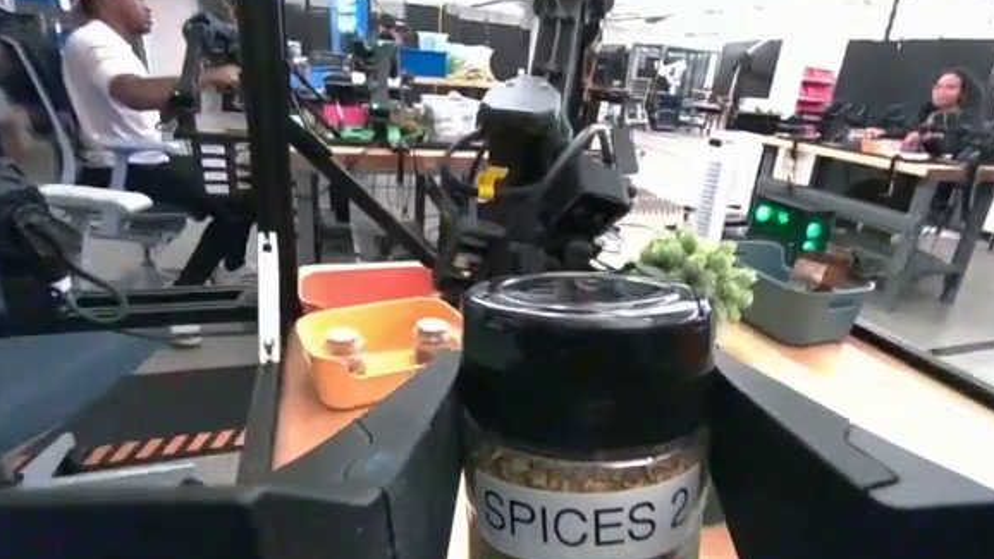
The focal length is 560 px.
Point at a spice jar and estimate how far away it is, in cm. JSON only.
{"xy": [585, 427], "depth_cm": 8.1}
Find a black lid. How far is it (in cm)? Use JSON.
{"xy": [585, 346], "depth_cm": 7.9}
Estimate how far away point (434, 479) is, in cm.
7.4
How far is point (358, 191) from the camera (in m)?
0.644
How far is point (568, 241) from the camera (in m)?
0.414
